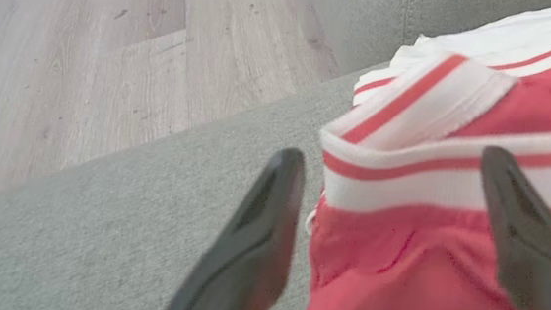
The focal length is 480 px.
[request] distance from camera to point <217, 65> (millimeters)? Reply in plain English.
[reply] Along the camera's viewing axis, point <217, 65> is 928 millimeters out.
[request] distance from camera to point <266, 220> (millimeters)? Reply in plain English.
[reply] Along the camera's viewing axis, point <266, 220> is 88 millimeters out.
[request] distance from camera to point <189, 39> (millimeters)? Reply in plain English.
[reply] Along the camera's viewing axis, point <189, 39> is 1013 millimeters out.
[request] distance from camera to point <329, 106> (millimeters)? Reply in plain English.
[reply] Along the camera's viewing axis, point <329, 106> is 241 millimeters out.
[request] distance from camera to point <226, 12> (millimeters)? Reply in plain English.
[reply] Along the camera's viewing axis, point <226, 12> is 1041 millimeters out.
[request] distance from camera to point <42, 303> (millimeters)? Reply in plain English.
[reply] Along the camera's viewing axis, point <42, 303> is 222 millimeters out.
